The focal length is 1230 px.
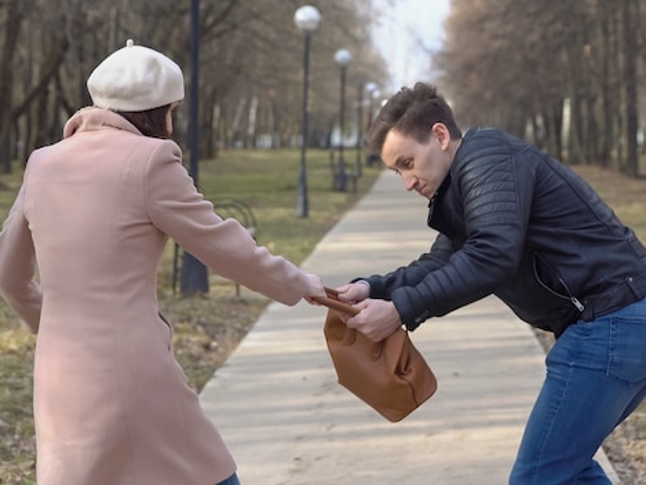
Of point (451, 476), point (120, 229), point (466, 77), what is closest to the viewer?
point (120, 229)

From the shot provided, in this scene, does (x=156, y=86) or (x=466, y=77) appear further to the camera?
(x=466, y=77)

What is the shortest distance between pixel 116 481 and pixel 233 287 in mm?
10193

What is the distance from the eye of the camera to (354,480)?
18.7ft

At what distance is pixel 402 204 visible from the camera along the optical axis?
96.1ft

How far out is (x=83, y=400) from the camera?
2970 mm

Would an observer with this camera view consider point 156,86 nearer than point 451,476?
Yes

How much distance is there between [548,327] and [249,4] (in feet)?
98.7

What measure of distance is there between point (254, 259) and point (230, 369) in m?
5.40

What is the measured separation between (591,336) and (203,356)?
19.9 feet

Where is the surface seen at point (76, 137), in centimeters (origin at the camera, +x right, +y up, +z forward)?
(-61, 26, 306)

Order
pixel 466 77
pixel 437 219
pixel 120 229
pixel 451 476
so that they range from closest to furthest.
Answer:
pixel 120 229 → pixel 437 219 → pixel 451 476 → pixel 466 77

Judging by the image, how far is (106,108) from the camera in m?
3.07

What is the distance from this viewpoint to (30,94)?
30.7 m

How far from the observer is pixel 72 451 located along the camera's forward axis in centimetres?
300

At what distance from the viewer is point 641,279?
3316 mm

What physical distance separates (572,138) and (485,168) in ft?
177

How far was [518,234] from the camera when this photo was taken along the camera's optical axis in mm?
3193

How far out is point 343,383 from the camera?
3633mm

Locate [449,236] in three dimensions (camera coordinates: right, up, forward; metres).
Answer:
(0.37, 0.02, 3.63)

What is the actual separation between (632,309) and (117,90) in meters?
1.47

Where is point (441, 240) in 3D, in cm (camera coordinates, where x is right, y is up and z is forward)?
(37, 1, 380)

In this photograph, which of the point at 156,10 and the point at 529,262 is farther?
the point at 156,10
